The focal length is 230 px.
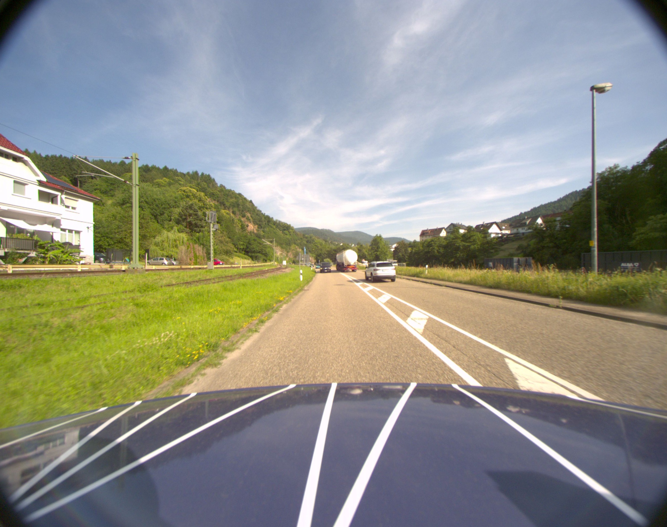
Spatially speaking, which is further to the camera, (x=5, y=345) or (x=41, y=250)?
(x=41, y=250)

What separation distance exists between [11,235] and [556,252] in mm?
113118

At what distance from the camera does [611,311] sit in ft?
20.9

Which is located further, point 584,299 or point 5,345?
point 584,299

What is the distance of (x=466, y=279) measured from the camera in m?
14.3

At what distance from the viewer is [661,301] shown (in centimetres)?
581

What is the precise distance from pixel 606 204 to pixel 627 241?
41.2 ft

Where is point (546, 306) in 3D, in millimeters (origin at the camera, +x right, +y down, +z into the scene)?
(6561, 1243, 7270)

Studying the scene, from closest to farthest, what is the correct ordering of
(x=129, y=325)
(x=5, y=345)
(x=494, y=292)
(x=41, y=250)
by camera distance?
(x=5, y=345), (x=129, y=325), (x=494, y=292), (x=41, y=250)

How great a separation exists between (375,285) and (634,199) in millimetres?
86667

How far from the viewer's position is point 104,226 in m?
43.3

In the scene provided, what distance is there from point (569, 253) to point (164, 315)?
91.4 meters

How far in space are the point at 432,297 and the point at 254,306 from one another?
7.64 m

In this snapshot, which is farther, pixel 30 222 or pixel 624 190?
pixel 624 190

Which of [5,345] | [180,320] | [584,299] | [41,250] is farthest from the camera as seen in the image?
[41,250]

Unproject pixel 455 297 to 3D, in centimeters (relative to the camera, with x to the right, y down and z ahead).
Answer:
(521, 134, 1009)

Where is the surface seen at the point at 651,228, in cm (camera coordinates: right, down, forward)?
(7012, -838, 5192)

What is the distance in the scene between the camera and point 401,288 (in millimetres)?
14406

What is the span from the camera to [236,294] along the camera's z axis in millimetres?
11373

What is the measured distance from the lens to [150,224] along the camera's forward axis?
52.8 meters

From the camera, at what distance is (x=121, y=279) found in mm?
12433

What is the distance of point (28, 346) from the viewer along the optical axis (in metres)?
4.02

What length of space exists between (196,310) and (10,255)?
82.2ft
